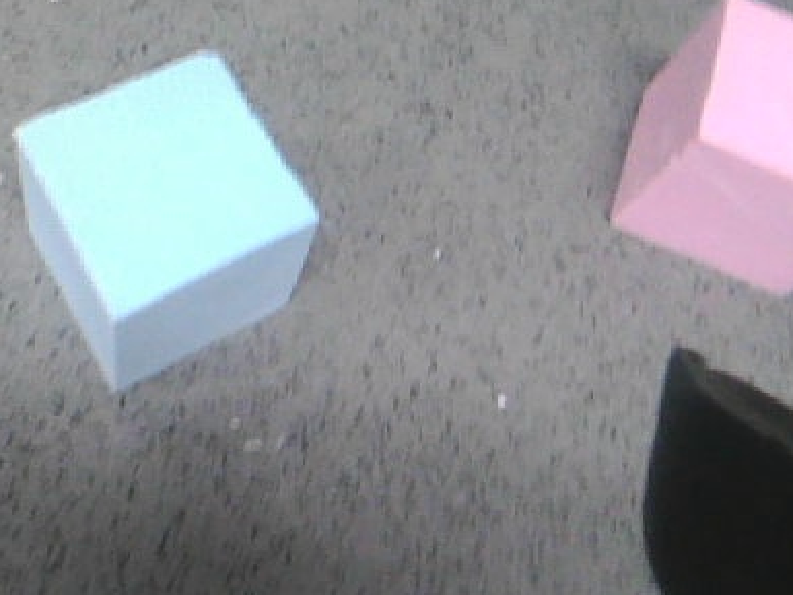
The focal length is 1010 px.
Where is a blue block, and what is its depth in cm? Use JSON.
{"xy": [171, 219], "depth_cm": 25.5}
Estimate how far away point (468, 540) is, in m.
0.291
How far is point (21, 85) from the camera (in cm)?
33.5
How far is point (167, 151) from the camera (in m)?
0.263
